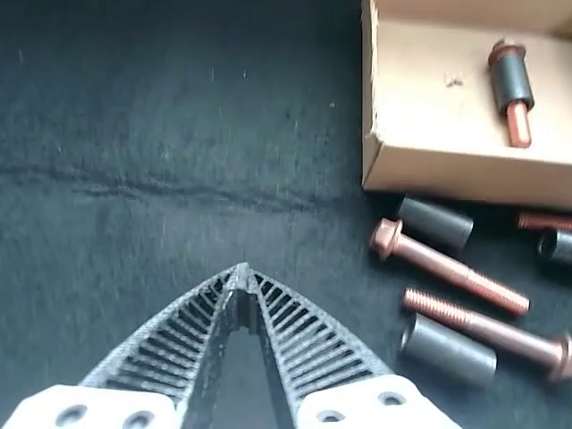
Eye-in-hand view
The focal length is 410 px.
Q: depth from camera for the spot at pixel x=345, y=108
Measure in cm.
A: approx. 23 cm
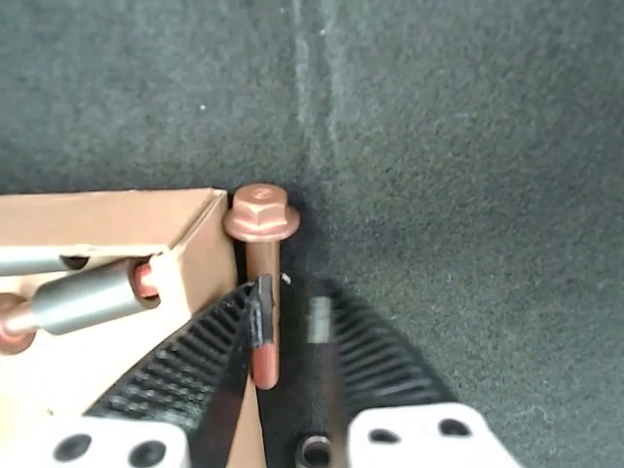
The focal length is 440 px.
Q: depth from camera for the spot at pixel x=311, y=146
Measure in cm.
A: approx. 14 cm
